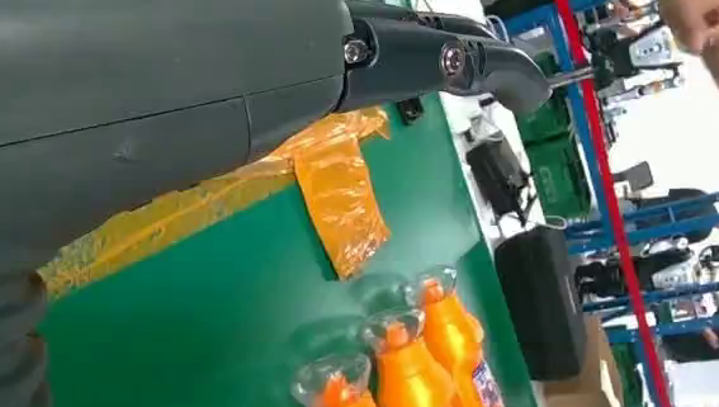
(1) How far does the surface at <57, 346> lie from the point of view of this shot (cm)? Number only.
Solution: 28.5
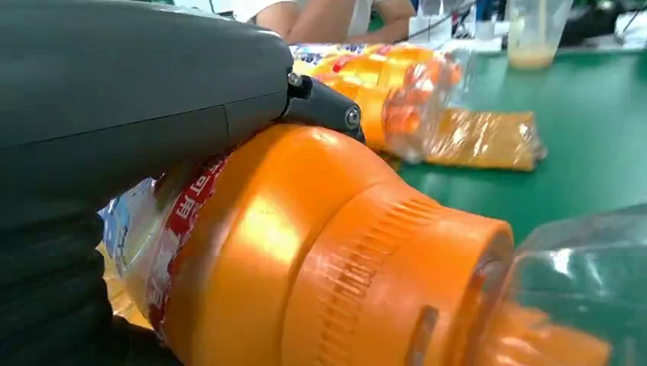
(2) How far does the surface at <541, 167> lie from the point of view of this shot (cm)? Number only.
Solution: 27.3
